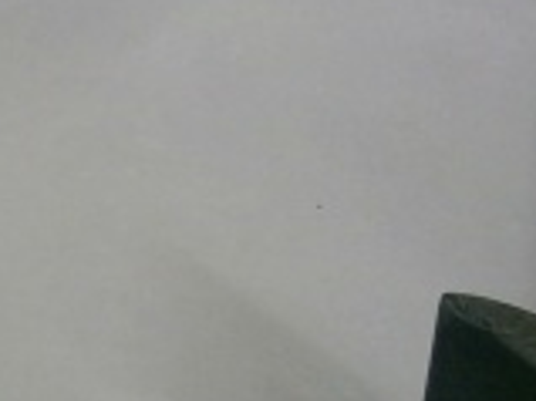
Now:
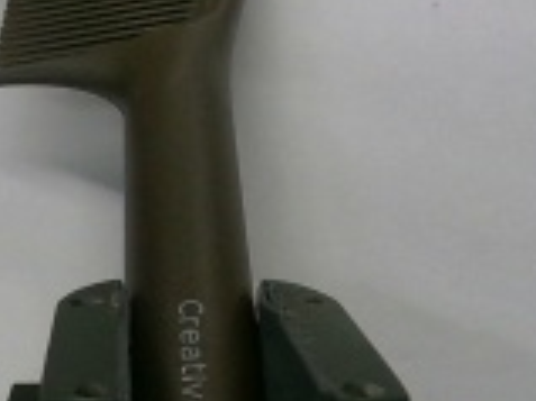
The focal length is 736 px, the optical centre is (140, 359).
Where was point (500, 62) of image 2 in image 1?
out of view
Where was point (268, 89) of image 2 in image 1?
out of view
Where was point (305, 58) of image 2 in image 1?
out of view
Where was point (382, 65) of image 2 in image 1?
out of view
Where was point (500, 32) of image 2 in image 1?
out of view
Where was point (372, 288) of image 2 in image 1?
out of view
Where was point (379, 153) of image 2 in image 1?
out of view
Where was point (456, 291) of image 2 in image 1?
out of view
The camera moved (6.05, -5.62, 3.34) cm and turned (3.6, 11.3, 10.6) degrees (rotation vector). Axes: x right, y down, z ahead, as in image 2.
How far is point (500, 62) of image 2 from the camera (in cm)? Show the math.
In image 1: out of view, so can't triangulate
Estimated depth ~ 14.6 cm
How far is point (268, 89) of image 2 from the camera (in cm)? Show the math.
In image 1: out of view, so can't triangulate
Estimated depth ~ 15.6 cm
